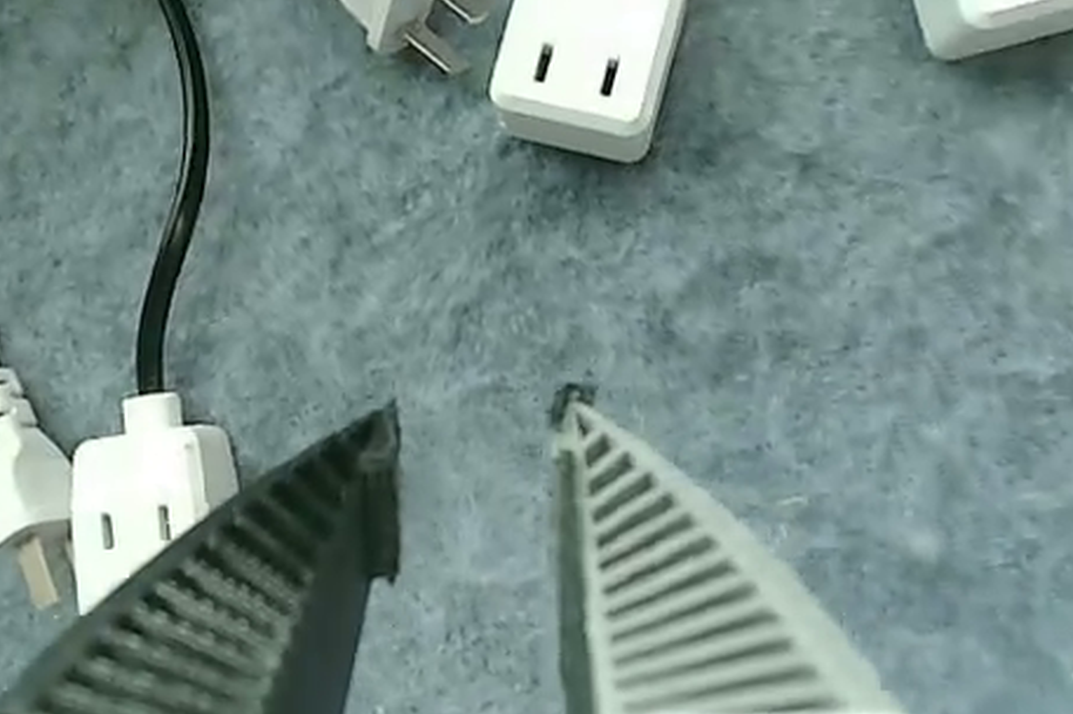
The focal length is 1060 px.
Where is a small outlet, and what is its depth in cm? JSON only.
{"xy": [151, 501], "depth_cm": 20.3}
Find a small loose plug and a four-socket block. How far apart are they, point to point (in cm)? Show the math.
Small loose plug: at (22, 501), depth: about 20.9 cm
Four-socket block: at (599, 1), depth: about 18.7 cm
Difference across the image: about 14.4 cm
Depth difference = 20.9 - 18.7 = 2.2 cm
Total distance = sqrt(difference across the image^2 + depth difference^2) = sqrt(14.4^2 + 2.2^2) = 14.6 cm
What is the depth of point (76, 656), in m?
0.09
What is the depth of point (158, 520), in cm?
20.3
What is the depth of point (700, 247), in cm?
20.1
